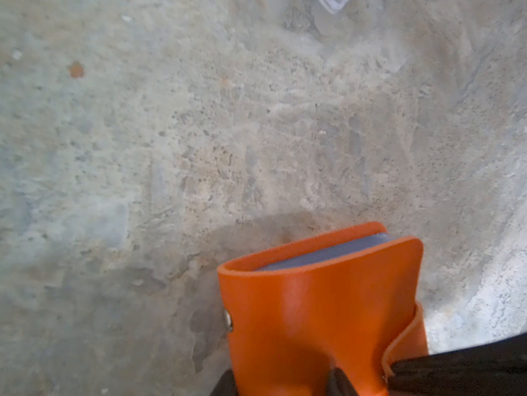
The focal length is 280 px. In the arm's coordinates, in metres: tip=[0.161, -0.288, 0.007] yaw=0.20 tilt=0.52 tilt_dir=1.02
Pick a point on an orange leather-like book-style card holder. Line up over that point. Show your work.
Orange leather-like book-style card holder: pixel (331, 313)
Going straight down, the gripper lands at: (279, 386)
Error right in the picture ≈ 0.013 m
Error up in the picture ≈ 0.025 m
Picture right, in the arm's axes = (cos(yaw), sin(yaw)) = (cos(0.20), sin(0.20)) = (0.980, 0.199)
Picture up, in the arm's axes = (-sin(yaw), cos(yaw)) = (-0.199, 0.980)
Move = error right × picture right + error up × picture up = 0.013 × (0.980, 0.199) + 0.025 × (-0.199, 0.980) = (0.008, 0.027) m
Goal = tip + move = (0.161, -0.288) + (0.008, 0.027) = (0.169, -0.261) m
Length of the move = √(0.008² + 0.027²) = 0.028 m
Lined up before the move (within 0.02 m)? 0.028 ≥ 0.02, so no
